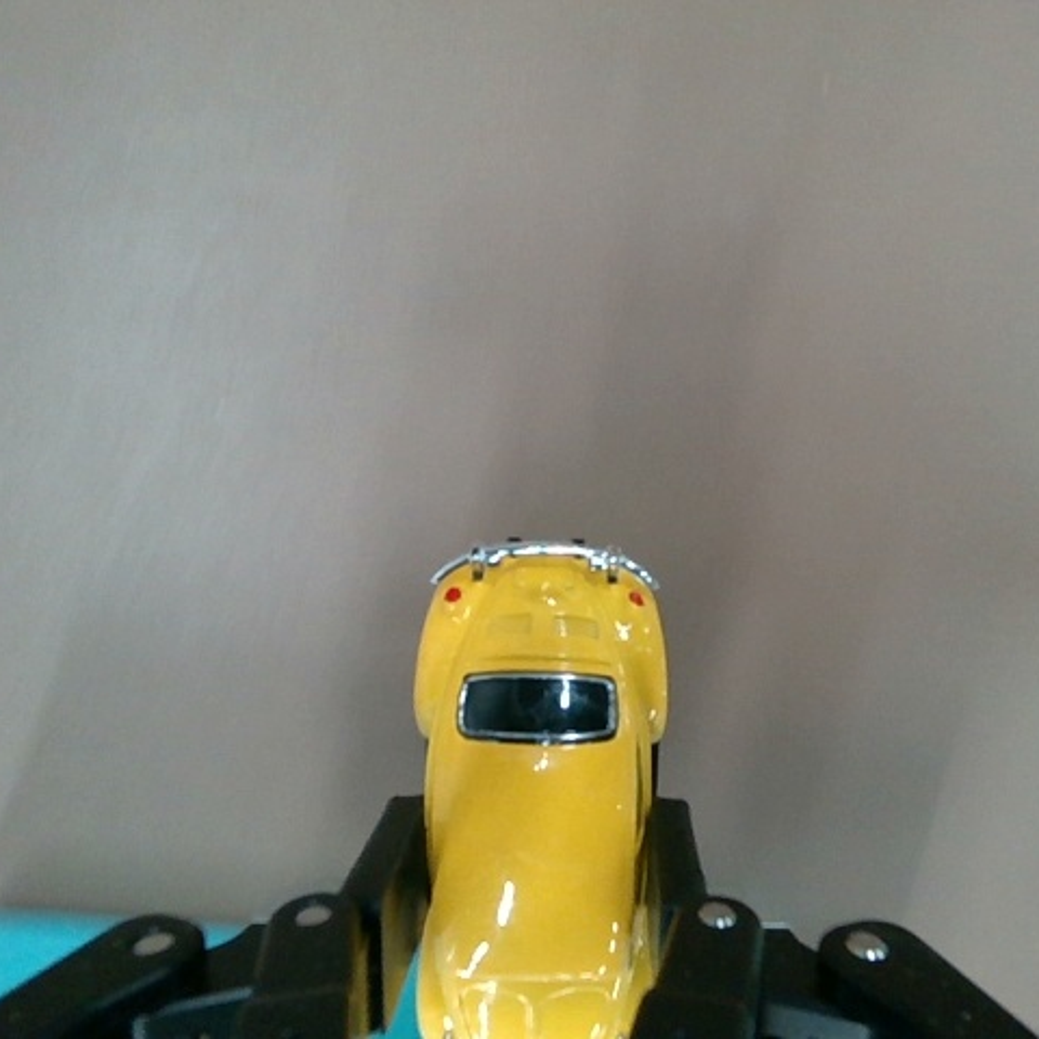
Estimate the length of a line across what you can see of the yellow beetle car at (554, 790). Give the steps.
True size ≈ 3.9 cm
Edges: (425, 790), (652, 790)
Apparent size = 652 - 425 = 227 px
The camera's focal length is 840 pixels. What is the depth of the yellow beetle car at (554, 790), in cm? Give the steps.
Depth = focal length * true size / apparent size = 840 * 3.9 / 227 = 14.4 cm
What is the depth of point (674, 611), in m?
0.308
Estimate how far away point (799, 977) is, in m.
0.110
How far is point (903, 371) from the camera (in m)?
0.320
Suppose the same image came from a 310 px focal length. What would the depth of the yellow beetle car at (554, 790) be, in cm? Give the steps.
Depth = focal length * true size / apparent size = 310 * 3.9 / 227 = 5.3 cm
